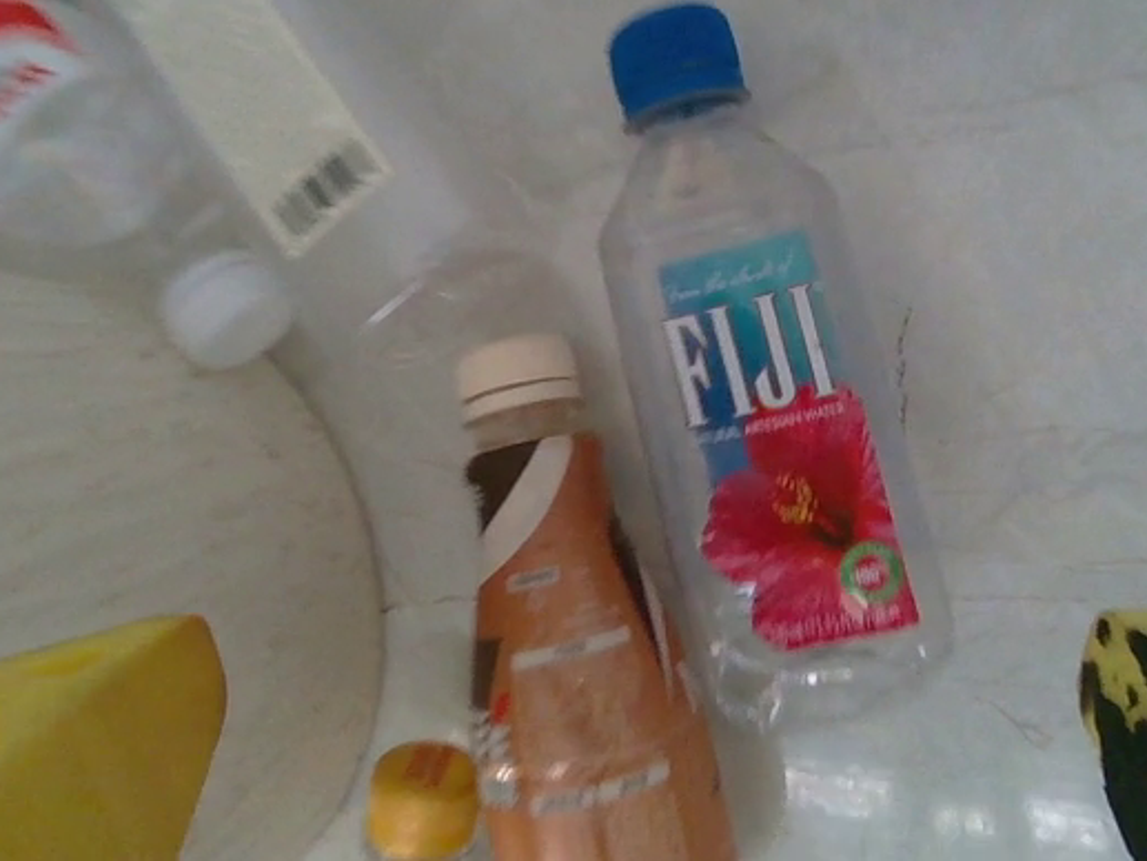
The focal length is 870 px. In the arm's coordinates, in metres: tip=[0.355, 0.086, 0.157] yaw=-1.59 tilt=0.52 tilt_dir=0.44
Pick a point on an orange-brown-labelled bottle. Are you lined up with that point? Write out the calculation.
Orange-brown-labelled bottle: at (580, 684)
Where the gripper would land: (756, 501)
Gap right in the image ≈ -0.042 m
Gap up in the image ≈ -0.045 m
Image right, in the arm's axes = (cos(yaw), sin(yaw)) = (cos(-1.59), sin(-1.59)) = (-0.019, -1.000)
Image up, in the arm's axes = (-sin(yaw), cos(yaw)) = (1.000, -0.019)
Move = gap right · image right + gap up · image up = -0.042 · (-0.019, -1.000) + (-0.045) · (1.000, -0.019) = (-0.044, 0.043) m
New position = tip + move = (0.355, 0.086) + (-0.044, 0.043) = (0.311, 0.129) m
Length of the move = √((-0.044)² + 0.043²) = 0.062 m
Lined up (within 0.02 m)? 0.062 ≥ 0.02, so no
